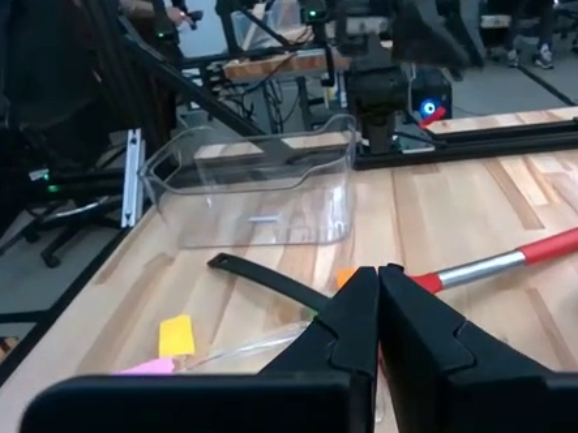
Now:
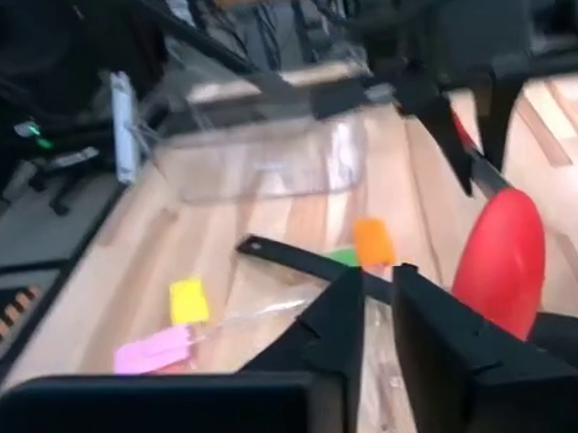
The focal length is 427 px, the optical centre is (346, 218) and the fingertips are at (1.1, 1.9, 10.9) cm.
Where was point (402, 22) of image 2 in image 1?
[395, 99]
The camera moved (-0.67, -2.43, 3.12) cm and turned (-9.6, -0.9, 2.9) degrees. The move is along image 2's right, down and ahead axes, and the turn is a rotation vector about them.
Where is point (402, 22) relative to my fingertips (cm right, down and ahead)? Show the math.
Match in image 1: (395, 99)
Lens distortion: small
With the camera's turn undone = (395, 99) rotated by (9.6, 0.9, -2.9) degrees = (397, 14)
Disparity in y = 14 - 22 = -8 px, too small to triangulate
Depth ~ 24.2 cm
Right of the camera = (x - centre x) * depth / focal length = (402 - 346) * 24.2 / 427 = 3.2 cm
Down from the camera = (y - centre y) * depth / focal length = (22 - 218) * 24.2 / 427 = -11.1 cm
Offset = (right, down, depth) - fingertips = (3.2, -11.1, 24.2) - (1.1, 1.9, 10.9) = (2.1, -13.0, 13.3) cm
Between the fingers? no
